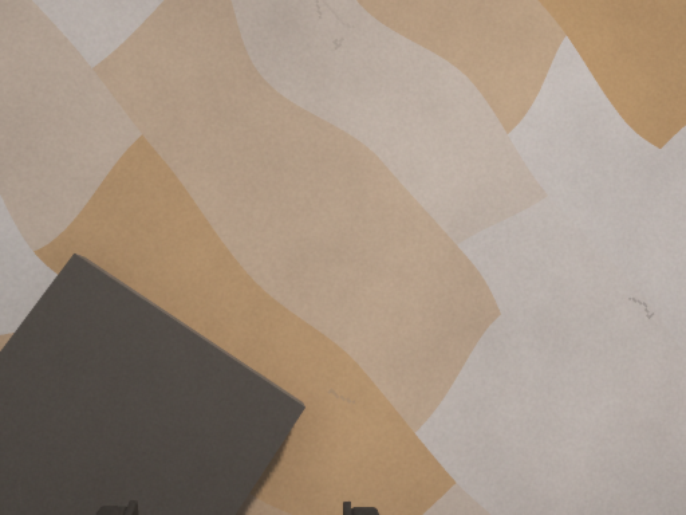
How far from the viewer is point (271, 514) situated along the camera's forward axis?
120 millimetres

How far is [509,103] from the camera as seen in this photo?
0.14 meters

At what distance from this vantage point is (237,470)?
113 millimetres

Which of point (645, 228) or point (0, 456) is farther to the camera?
point (645, 228)

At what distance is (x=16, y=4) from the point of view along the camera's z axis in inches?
4.82

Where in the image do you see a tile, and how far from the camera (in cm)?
[129, 408], 11.2 cm

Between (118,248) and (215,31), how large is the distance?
47 millimetres

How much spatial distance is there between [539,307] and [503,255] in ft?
0.04

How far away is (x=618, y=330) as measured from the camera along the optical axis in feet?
0.44

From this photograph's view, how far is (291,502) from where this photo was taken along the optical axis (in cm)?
12.1

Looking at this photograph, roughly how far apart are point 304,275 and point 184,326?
0.083 ft

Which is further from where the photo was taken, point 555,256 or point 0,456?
point 555,256

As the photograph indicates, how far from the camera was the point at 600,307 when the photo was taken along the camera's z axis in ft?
0.44

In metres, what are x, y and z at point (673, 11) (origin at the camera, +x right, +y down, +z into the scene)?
(0.074, -0.055, 0.142)

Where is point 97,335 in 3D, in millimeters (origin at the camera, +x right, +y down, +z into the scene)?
(-44, 14, 112)

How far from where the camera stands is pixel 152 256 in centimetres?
12.2

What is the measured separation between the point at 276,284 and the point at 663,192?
8.6cm

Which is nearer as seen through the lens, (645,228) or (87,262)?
(87,262)
